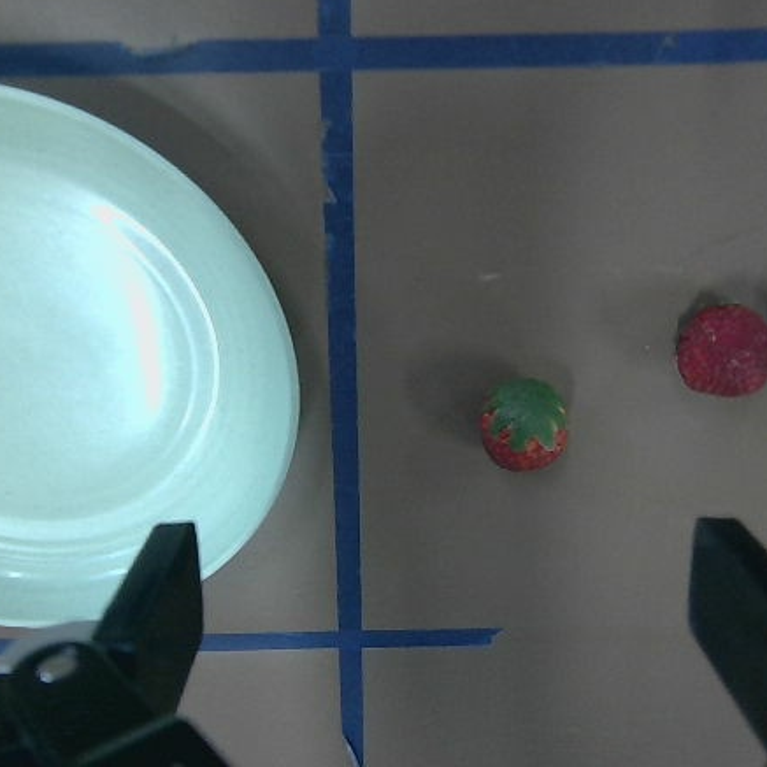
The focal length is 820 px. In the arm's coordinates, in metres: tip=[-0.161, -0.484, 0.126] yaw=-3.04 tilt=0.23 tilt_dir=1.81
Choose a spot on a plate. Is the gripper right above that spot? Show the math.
Plate: pixel (51, 364)
Going straight down, the gripper lands at: (413, 296)
Error right in the picture ≈ -0.125 m
Error up in the picture ≈ -0.019 m
Picture right, in the arm's axes = (cos(yaw), sin(yaw)) = (cos(-3.04), sin(-3.04)) = (-0.995, -0.101)
Picture up, in the arm's axes = (-sin(yaw), cos(yaw)) = (0.101, -0.995)
Move = error right × picture right + error up × picture up = -0.125 × (-0.995, -0.101) + (-0.019) × (0.101, -0.995) = (0.122, 0.032) m
Goal = tip + move = (-0.161, -0.484) + (0.122, 0.032) = (-0.039, -0.452) m
Distance to move = √(0.122² + 0.032²) = 0.126 m
Lined up (within 0.02 m)? 0.126 ≥ 0.02, so no
